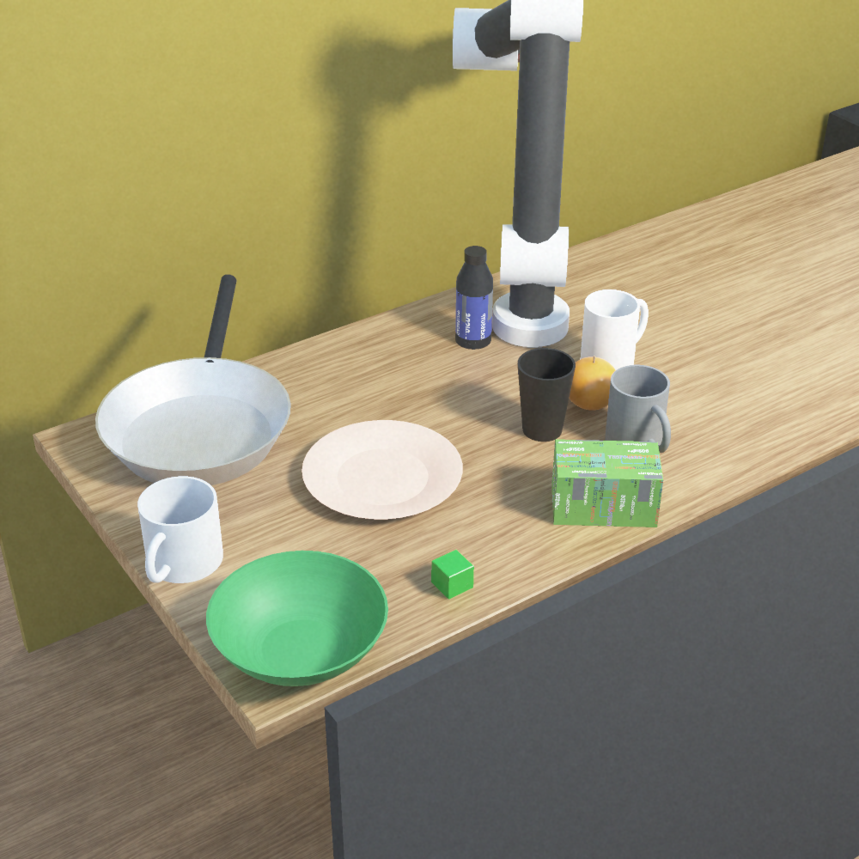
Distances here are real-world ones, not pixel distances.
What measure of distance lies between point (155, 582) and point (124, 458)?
204 millimetres

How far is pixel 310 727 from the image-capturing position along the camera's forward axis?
2.18 meters

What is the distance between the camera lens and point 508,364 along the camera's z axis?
189.8cm

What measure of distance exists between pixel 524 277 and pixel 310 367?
0.31m

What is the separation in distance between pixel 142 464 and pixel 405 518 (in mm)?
316

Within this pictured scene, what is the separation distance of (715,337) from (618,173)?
669 mm

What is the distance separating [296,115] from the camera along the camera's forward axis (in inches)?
81.64

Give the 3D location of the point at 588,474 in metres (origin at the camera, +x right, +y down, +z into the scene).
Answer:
(0.181, 0.051, 1.589)

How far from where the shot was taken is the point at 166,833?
2.01 m

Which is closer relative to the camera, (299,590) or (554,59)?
(299,590)

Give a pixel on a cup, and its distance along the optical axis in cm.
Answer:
(545, 392), 170.2 cm

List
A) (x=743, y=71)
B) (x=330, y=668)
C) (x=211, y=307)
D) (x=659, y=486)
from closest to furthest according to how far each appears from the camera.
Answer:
(x=330, y=668)
(x=659, y=486)
(x=211, y=307)
(x=743, y=71)

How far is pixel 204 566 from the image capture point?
1545 millimetres

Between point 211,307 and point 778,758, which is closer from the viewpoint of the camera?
point 778,758

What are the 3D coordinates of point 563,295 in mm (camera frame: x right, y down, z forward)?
(195, -195, 2043)

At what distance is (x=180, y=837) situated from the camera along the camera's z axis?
2008 millimetres

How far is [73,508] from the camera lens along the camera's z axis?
2204 mm

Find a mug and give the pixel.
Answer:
(181, 542)

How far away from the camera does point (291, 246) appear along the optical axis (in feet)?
7.19
